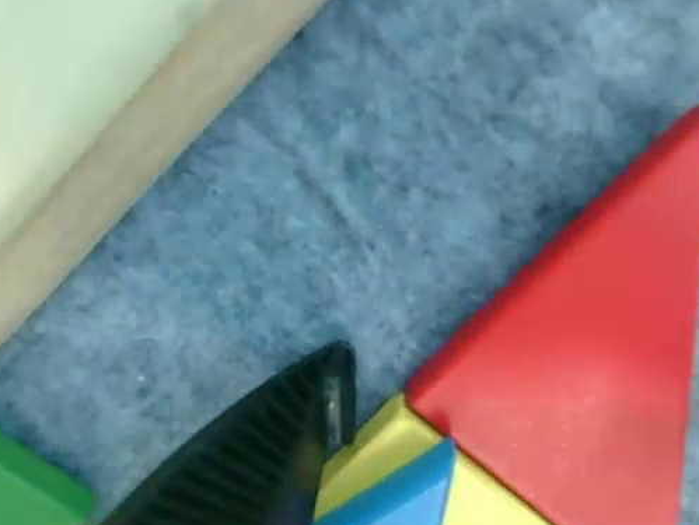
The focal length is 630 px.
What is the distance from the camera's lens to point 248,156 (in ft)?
0.34

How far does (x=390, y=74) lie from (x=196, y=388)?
66mm

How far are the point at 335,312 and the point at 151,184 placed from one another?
3.7 centimetres

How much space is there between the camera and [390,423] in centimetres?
11.0

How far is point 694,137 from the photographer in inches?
3.53

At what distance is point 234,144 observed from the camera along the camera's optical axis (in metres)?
0.10

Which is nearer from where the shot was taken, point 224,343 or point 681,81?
point 681,81

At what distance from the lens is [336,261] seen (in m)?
0.11

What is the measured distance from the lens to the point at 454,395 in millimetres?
107

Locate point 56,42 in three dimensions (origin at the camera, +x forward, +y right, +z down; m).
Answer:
(0.097, -0.043, -0.033)

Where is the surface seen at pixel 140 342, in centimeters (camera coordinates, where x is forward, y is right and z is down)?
(11.7, -3.7, 1.4)

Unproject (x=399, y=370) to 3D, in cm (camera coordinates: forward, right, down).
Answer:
(11.6, 0.9, 2.0)

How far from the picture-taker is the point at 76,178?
0.317ft

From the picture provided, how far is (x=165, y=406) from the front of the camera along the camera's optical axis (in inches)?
4.78

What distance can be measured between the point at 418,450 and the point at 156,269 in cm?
5.5

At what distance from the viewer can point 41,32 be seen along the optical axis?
9.7 cm

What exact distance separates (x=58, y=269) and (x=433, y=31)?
0.07 meters

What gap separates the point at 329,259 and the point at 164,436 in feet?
0.16
